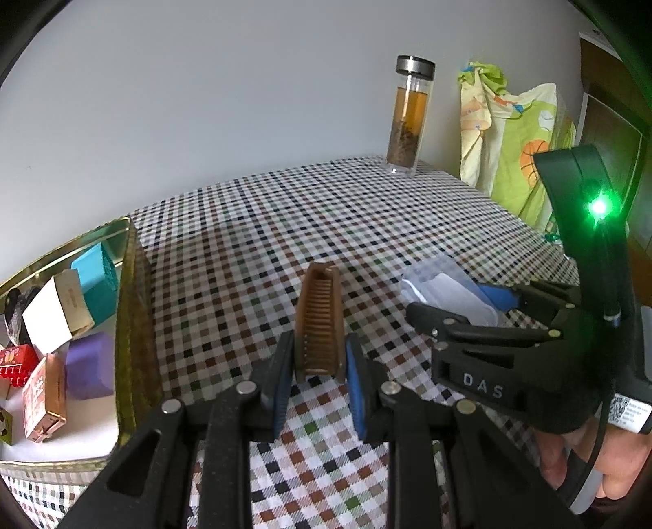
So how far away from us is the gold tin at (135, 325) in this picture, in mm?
110 millimetres.

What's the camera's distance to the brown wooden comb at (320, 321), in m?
0.125 metres.

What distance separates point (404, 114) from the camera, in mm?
313 millimetres.

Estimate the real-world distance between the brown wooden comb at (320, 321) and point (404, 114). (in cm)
36.1 centimetres.

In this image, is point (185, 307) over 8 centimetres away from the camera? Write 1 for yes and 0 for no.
1

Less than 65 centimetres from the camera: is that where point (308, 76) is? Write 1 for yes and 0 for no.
1

